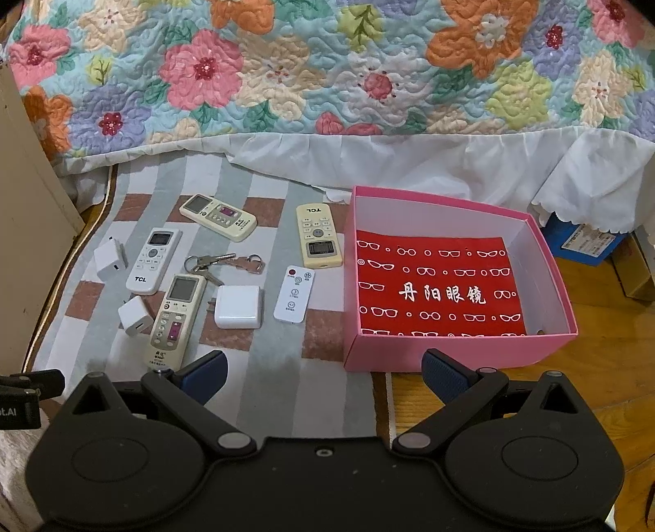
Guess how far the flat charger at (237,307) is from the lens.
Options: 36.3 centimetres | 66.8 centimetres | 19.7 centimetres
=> 36.3 centimetres
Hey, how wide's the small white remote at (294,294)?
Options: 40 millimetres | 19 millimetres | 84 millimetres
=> 40 millimetres
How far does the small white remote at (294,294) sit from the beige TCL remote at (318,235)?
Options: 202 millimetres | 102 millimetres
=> 102 millimetres
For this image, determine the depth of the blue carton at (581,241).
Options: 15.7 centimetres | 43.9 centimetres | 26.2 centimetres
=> 43.9 centimetres
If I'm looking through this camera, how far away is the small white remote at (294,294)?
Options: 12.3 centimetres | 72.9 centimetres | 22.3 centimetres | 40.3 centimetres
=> 40.3 centimetres
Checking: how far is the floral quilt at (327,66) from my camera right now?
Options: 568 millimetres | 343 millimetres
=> 343 millimetres
